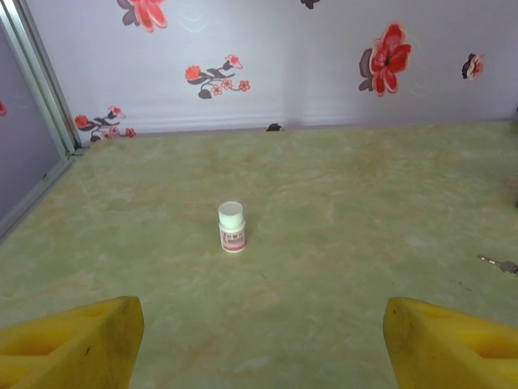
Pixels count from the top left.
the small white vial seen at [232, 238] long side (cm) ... 5.6
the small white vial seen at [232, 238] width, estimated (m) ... 0.026
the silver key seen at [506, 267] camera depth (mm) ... 312
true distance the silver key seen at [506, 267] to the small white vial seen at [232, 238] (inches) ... 10.8
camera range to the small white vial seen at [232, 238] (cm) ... 33.4
